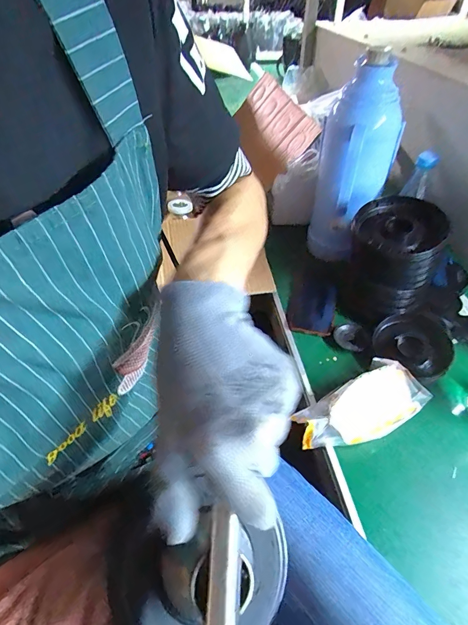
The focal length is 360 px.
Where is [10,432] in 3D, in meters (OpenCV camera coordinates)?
(-0.142, 0.076, 0.229)

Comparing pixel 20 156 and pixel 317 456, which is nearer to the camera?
pixel 20 156

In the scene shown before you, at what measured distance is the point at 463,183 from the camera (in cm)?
68.4

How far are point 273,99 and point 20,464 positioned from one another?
98.2 cm

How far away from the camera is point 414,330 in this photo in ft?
2.008

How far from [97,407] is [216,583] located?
15.8 centimetres

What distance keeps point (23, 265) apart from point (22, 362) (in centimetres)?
5.9

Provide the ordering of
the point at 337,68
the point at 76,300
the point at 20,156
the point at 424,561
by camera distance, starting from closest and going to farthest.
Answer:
1. the point at 20,156
2. the point at 76,300
3. the point at 424,561
4. the point at 337,68

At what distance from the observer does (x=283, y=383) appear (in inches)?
8.05

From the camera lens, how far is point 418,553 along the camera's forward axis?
16.51 inches

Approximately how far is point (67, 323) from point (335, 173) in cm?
58.9

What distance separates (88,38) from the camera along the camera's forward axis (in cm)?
18.4

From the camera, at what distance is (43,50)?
173 millimetres

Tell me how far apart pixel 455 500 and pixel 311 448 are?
18.6 cm

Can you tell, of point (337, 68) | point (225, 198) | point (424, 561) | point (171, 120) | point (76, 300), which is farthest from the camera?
point (337, 68)

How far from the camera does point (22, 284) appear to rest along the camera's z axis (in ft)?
0.620

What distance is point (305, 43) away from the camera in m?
1.211

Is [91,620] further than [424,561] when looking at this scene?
No

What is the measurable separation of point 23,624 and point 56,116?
14.66 inches

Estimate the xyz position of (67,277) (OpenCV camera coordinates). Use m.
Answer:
(-0.096, -0.020, 0.209)

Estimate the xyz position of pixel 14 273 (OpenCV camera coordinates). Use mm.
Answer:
(-112, -20, 183)

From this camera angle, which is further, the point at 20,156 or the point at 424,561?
the point at 424,561

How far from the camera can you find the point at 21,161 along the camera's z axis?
0.599ft
